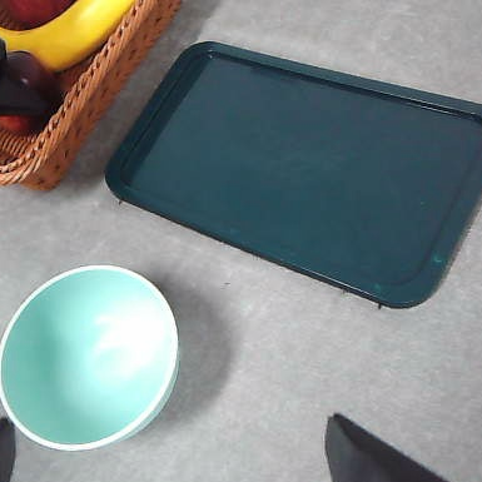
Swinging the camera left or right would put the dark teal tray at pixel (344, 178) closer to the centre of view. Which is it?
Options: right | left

right

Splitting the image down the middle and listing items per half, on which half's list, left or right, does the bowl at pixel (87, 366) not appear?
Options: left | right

right

